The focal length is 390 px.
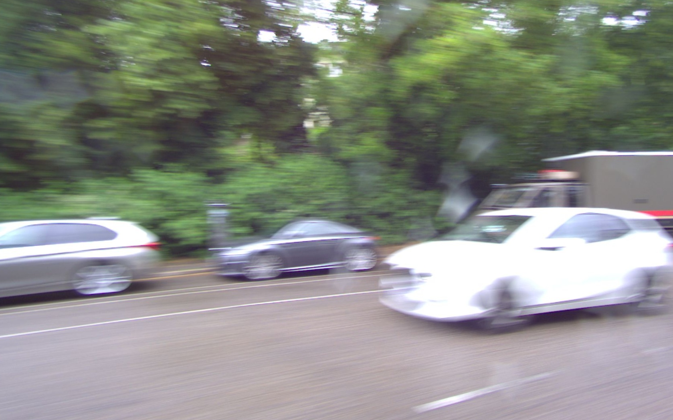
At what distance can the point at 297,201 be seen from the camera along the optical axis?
13206 millimetres

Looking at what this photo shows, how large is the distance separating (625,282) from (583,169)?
23.1 feet

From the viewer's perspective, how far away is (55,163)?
13646mm

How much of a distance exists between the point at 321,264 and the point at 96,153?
11.3 metres

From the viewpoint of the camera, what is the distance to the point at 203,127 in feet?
52.7

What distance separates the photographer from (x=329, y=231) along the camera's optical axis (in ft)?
31.7

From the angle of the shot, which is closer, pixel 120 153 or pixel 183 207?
pixel 183 207

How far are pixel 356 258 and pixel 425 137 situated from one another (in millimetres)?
10169

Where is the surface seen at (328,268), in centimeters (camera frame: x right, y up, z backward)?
(-21, -139, -978)

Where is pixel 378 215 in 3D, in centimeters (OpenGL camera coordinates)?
(152, -18, -1442)

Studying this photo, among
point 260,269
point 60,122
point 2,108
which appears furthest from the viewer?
point 60,122

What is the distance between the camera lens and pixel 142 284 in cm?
790

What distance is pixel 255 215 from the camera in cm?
1282

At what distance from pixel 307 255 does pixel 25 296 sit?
5.38m

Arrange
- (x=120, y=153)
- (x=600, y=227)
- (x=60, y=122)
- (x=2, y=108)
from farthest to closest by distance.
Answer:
(x=120, y=153)
(x=60, y=122)
(x=2, y=108)
(x=600, y=227)

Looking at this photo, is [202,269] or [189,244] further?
[189,244]

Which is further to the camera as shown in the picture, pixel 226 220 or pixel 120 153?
pixel 120 153

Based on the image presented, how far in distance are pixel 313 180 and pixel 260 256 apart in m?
5.37

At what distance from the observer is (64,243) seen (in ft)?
23.4

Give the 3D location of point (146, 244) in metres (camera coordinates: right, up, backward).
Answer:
(-3.83, -0.66, -7.94)

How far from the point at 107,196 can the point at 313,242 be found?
6.17 metres

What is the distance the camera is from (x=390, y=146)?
13020 millimetres

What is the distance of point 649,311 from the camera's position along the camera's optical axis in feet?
19.1
